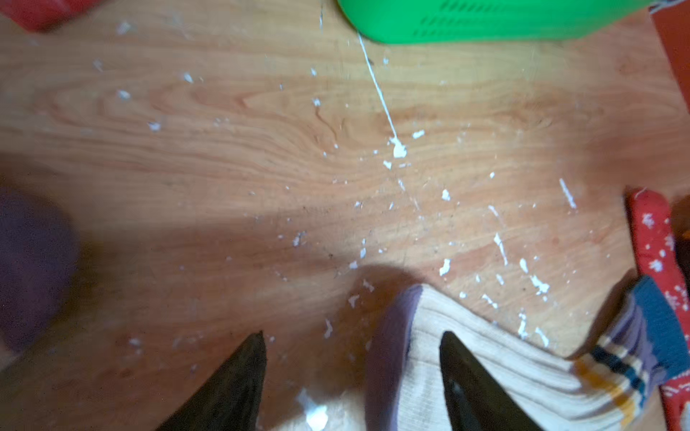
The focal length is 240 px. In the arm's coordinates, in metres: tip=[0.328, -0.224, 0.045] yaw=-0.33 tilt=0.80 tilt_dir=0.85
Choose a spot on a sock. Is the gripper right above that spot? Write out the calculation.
Sock: pixel (590, 392)
Where the gripper would land: (328, 331)
Gap right in the image ≈ 0.189 m
Gap up in the image ≈ -0.049 m
Image right, in the arm's axes = (cos(yaw), sin(yaw)) = (cos(-0.33), sin(-0.33)) = (0.946, -0.324)
Image up, in the arm's axes = (-sin(yaw), cos(yaw)) = (0.324, 0.946)
Move = gap right × image right + gap up × image up = 0.189 × (0.946, -0.324) + (-0.049) × (0.324, 0.946) = (0.163, -0.108) m
Goal = tip + move = (0.328, -0.224) + (0.163, -0.108) = (0.491, -0.332) m
Distance to move = √(0.163² + (-0.108)²) = 0.196 m
Lined up (within 0.02 m)? 0.196 ≥ 0.02, so no
